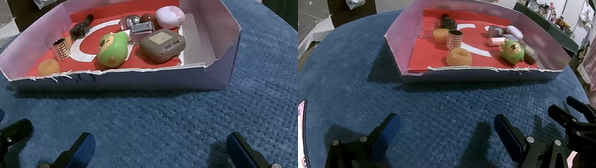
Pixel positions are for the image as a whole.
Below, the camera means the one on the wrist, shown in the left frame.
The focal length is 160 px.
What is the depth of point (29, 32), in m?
0.208
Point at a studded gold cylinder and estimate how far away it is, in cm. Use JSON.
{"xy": [61, 48], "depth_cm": 21.2}
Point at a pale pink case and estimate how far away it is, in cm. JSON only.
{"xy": [169, 17], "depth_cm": 22.9}
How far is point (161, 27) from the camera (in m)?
0.246
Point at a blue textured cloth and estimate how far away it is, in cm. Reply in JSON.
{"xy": [276, 95], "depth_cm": 14.1}
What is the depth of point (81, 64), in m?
0.207
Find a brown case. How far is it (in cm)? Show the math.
Position in the image: (162, 45)
Opposite edges: (144, 55), (181, 35)
Size in pixels = √((181 - 144)² + (55 - 35)²) = 42 px
Real size ≈ 5.1 cm
Distance = focal length × real size / size in pixels = 160 × 5.1 / 42 = 19.4 cm
